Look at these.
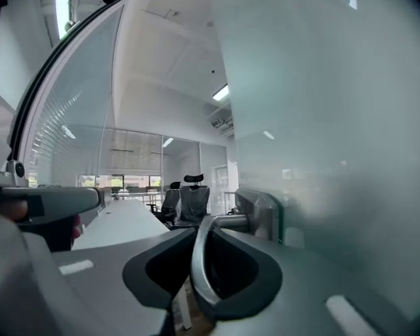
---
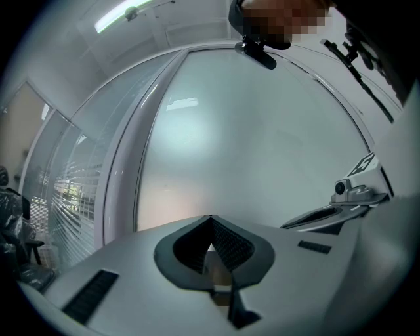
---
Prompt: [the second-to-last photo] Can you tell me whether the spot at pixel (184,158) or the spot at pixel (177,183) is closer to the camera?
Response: The spot at pixel (177,183).

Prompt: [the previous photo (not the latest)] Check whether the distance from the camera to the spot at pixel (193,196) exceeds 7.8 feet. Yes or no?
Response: No.

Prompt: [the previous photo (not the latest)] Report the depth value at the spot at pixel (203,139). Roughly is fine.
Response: 13 feet.

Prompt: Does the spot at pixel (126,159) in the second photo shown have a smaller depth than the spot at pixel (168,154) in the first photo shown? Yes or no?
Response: Yes.

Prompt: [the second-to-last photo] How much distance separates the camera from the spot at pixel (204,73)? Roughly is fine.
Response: 9 feet.

